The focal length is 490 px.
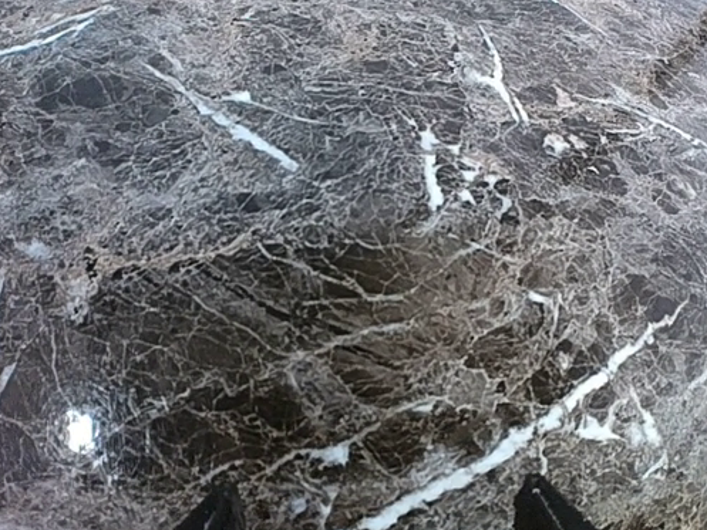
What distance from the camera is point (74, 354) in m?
0.135

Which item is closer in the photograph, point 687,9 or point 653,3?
point 653,3

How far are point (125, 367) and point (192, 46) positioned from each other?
0.458ft

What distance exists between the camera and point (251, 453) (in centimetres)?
13.6

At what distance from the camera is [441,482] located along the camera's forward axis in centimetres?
14.2

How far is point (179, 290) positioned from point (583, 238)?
0.161 meters

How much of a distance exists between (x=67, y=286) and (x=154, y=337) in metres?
0.036

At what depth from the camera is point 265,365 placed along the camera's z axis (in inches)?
5.80

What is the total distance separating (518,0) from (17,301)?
1.000 ft

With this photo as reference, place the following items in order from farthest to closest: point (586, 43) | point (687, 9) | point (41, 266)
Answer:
point (687, 9)
point (586, 43)
point (41, 266)

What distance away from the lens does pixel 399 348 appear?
158mm

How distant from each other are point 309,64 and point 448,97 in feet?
0.211

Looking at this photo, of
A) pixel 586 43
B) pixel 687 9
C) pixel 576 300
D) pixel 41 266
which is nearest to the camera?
pixel 41 266

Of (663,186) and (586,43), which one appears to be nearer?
(663,186)

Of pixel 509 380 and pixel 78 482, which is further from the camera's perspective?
pixel 509 380

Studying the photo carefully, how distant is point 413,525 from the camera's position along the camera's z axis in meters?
0.135

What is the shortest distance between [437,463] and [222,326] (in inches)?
3.17

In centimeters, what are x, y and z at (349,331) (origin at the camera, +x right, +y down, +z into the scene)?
(-0.1, 2.2, 15.7)

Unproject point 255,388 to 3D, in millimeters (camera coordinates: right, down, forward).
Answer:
(-30, 38, 144)

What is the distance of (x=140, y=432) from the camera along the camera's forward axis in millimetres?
131

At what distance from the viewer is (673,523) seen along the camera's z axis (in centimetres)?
14.7

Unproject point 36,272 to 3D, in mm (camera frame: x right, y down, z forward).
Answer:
(-108, 3, 142)

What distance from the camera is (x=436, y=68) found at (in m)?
0.215
